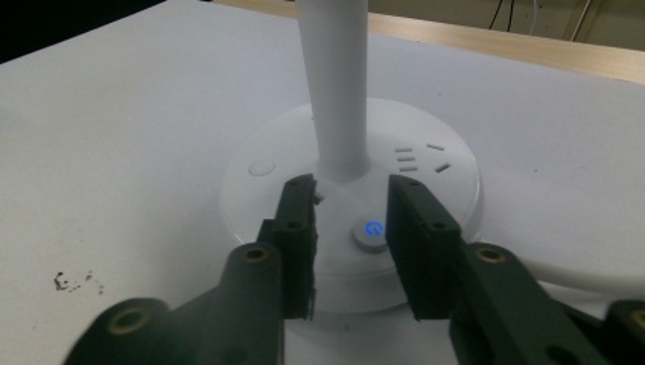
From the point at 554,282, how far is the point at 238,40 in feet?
1.110

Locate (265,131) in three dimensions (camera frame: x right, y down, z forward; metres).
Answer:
(-0.029, -0.026, 0.172)

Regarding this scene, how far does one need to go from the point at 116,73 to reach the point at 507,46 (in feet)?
1.223

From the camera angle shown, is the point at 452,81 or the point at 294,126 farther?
the point at 452,81

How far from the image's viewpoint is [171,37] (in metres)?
0.373

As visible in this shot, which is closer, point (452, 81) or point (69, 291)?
point (69, 291)

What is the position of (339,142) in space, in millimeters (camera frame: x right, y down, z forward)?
(7, -15, 127)

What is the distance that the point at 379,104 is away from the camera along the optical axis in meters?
0.178

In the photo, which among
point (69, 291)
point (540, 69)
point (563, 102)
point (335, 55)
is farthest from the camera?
point (540, 69)

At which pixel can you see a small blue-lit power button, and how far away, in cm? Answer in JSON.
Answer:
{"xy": [371, 230], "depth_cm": 11.8}

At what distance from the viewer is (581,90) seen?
21.7 centimetres

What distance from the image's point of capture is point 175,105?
261mm

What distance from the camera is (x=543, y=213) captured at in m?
0.153

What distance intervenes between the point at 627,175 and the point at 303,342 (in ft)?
0.576

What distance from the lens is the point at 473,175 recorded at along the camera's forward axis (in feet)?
0.440

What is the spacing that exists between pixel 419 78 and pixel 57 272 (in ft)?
0.827

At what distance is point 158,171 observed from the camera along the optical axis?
0.205 m

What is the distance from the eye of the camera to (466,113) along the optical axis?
0.213 metres
